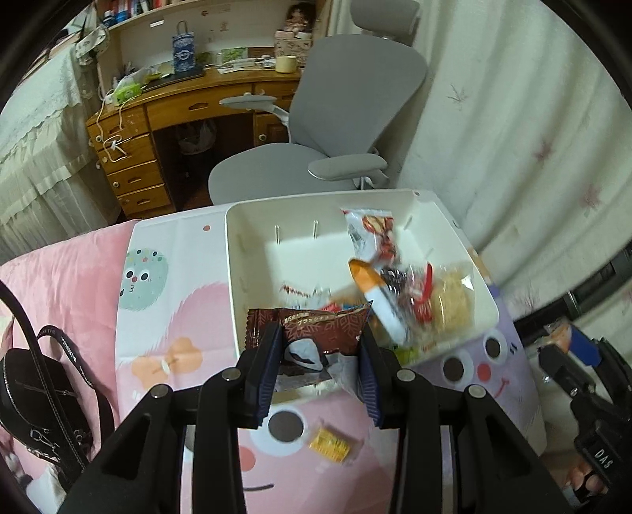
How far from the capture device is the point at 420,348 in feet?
0.815

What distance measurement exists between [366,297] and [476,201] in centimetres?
35.5

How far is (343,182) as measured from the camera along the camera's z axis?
78.8cm

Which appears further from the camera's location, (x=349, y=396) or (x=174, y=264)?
(x=174, y=264)

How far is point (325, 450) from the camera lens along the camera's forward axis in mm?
211

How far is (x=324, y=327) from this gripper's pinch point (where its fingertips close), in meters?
0.021

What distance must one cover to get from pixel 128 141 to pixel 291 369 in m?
1.243

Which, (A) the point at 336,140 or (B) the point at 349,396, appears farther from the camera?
(A) the point at 336,140

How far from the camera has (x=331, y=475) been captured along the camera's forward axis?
0.684 ft

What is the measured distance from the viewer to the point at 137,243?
13.74 inches

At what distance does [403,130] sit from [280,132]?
0.648 meters

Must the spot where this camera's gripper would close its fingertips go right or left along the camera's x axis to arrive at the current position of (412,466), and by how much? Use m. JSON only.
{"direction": "right", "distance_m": 0.023}

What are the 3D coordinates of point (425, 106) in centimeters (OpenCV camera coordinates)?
(26.7, -39.0, 44.5)

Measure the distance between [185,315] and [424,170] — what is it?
61.3 cm

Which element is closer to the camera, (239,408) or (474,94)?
(239,408)

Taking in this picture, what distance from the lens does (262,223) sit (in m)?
0.339

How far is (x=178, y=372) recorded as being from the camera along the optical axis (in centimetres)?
25.5

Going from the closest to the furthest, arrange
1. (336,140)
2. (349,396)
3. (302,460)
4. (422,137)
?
(302,460) → (349,396) → (422,137) → (336,140)

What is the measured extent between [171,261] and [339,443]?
1.141ft

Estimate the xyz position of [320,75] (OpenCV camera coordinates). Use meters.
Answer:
(0.020, -0.671, 0.650)

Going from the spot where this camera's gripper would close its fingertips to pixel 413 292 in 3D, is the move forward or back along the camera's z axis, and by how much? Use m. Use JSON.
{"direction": "forward", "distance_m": 0.150}

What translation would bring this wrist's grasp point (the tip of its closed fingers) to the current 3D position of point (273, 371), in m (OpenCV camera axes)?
(-0.017, 0.008, -0.037)

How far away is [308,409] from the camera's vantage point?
253 millimetres

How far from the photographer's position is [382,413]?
0.210 feet

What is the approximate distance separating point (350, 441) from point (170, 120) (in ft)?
4.006

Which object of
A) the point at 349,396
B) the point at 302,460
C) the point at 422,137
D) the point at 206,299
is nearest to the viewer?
the point at 302,460

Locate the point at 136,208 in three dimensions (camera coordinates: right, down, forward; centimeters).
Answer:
(-101.8, -34.4, 108.4)
